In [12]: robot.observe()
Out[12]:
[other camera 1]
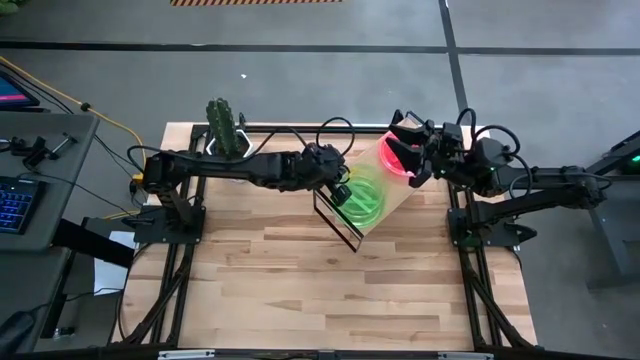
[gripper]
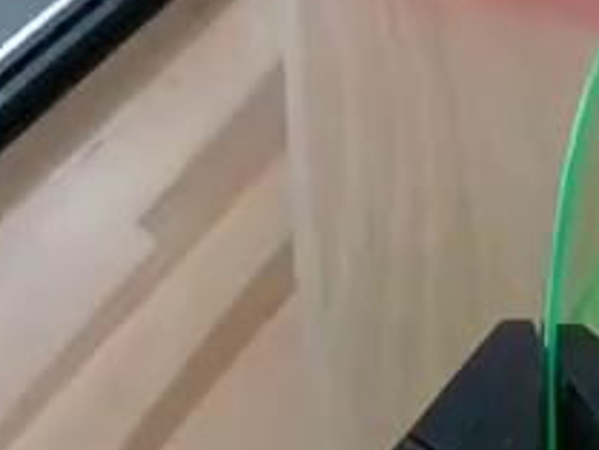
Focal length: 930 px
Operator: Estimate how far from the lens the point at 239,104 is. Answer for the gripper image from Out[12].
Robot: 40.9 cm
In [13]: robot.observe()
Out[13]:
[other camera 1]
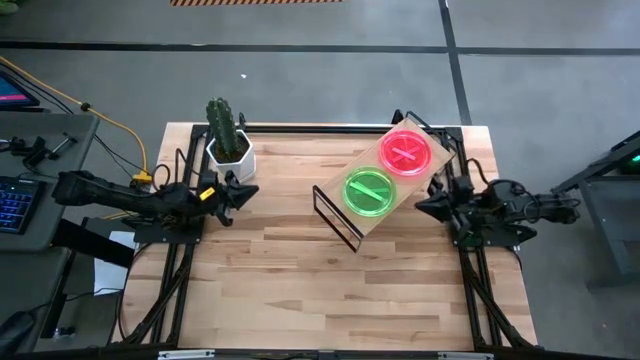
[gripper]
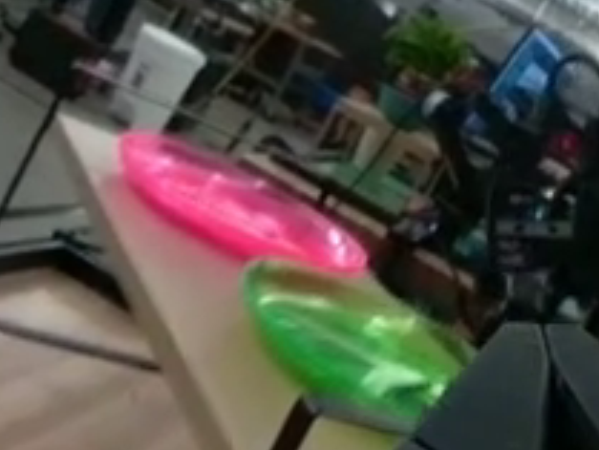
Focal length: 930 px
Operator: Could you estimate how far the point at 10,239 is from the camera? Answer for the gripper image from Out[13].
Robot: 77.1 cm
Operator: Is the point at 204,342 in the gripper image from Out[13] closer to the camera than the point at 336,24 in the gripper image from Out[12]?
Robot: nope
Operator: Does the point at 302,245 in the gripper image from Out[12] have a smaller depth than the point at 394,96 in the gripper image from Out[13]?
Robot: yep
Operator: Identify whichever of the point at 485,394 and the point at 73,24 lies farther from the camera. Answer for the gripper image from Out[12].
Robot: the point at 73,24
